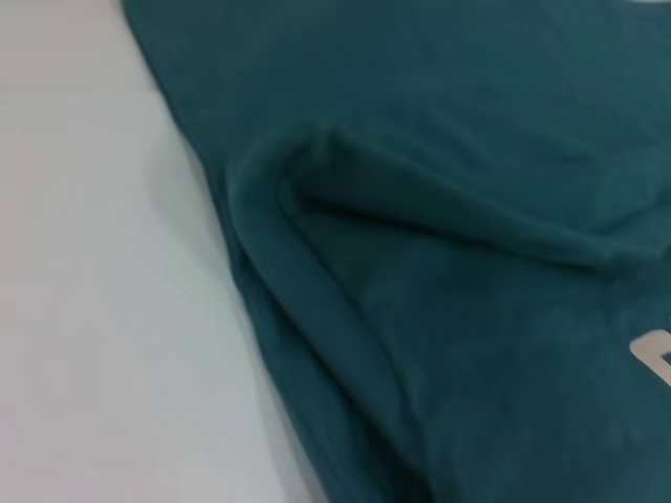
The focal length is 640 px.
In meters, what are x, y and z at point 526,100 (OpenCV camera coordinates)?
(0.129, -0.101, 0.417)

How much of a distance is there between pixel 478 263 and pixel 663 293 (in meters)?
0.11

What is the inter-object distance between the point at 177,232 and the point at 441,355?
4.94 inches

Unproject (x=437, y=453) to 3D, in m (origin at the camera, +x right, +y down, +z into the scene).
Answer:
(0.042, 0.076, 0.245)

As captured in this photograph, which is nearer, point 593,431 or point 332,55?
point 593,431

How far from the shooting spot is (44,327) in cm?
23.4

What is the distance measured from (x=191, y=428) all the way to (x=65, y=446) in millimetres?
41

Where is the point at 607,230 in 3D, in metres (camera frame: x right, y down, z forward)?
(0.156, -0.014, 0.360)

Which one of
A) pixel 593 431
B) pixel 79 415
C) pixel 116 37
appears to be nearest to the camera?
pixel 79 415

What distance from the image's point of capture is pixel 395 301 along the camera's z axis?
285mm

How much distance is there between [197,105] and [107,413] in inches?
6.48

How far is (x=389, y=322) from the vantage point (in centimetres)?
27.7

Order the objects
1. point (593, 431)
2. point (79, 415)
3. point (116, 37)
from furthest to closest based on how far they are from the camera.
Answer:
1. point (116, 37)
2. point (593, 431)
3. point (79, 415)

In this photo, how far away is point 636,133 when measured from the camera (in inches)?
17.00

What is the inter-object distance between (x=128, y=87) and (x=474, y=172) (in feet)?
0.62

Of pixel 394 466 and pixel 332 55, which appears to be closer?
pixel 394 466

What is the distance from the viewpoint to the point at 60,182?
27.4cm

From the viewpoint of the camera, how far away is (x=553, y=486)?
0.25 meters

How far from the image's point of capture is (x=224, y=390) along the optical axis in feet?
0.79

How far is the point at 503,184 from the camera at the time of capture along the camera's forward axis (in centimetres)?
35.9

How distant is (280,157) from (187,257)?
63mm

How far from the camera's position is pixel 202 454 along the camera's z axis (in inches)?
8.78
